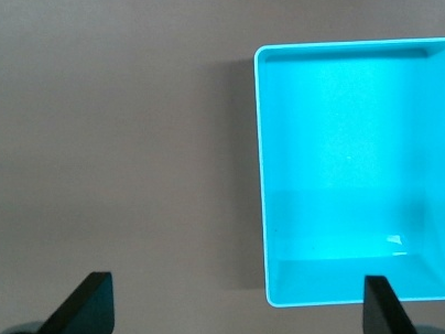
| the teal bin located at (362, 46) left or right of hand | Right |
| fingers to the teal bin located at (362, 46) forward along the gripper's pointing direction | 34.4 centimeters |
